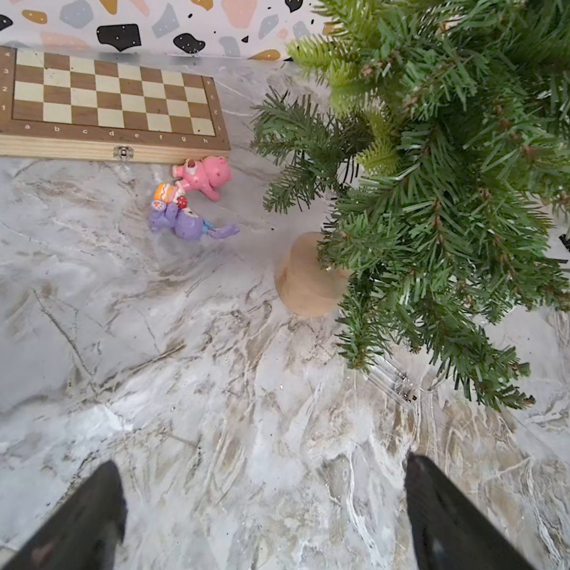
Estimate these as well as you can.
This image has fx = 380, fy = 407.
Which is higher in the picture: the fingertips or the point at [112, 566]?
the fingertips
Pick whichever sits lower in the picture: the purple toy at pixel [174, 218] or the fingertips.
the fingertips
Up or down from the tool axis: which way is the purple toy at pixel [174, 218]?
down
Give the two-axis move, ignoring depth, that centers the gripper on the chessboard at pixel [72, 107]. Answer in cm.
left by 20.6 cm, up by 4.3 cm
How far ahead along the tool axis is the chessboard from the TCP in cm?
36.5 cm
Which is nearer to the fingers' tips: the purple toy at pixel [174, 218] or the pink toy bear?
the purple toy
